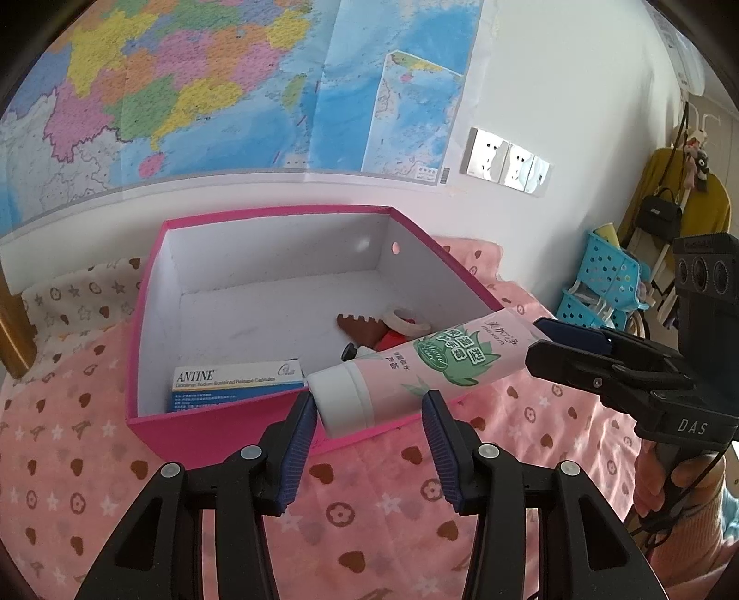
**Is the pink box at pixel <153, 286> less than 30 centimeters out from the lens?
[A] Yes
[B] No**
A

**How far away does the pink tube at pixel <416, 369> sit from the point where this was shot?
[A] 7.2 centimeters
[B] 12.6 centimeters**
B

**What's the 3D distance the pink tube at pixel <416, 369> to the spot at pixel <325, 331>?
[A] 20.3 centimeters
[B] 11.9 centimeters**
A

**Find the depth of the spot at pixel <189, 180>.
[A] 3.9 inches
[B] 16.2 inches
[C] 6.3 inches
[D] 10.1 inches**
D

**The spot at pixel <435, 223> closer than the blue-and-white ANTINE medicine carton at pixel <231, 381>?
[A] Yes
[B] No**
B

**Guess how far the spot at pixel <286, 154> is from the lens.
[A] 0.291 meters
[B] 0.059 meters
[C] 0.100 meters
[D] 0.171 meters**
A

